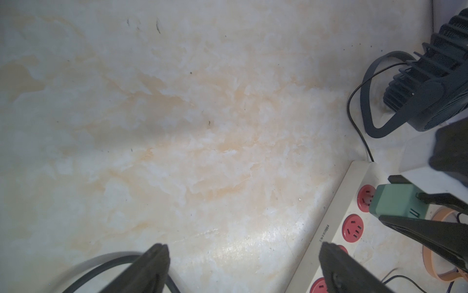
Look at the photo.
Query: From the wrist camera, does the dark fan at pixel <426, 93> show up left or right of the gripper?
Result: Right.
Query: How far does the mint-green plug block at pixel <395, 200> sit to either side of the jaws (cm)? Roughly is fine.
Result: Right: 17 centimetres.
Query: gripper to the power strip at pixel <342, 227>: go left or go right?
Result: Right.
